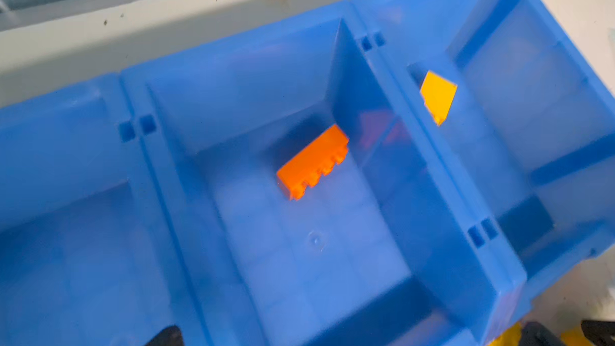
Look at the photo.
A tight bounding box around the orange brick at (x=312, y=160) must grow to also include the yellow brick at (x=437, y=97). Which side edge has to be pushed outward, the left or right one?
right

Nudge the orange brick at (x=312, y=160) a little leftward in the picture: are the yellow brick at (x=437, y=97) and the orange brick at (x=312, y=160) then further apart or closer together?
further apart

